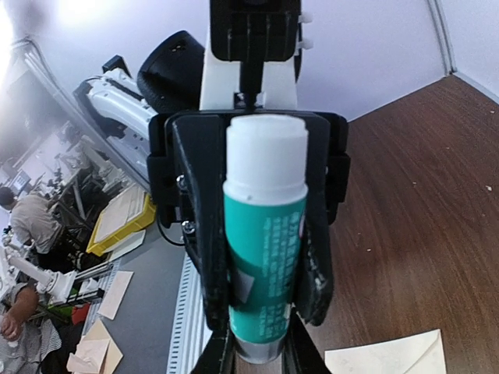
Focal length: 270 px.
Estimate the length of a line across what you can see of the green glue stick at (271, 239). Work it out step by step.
Actual size ≈ 1.7 cm
Edges: (228, 239), (300, 239)
Size in pixels = 300 − 228 = 72 px
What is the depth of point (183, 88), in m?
0.174
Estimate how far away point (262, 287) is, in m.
0.061
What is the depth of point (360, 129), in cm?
59.8
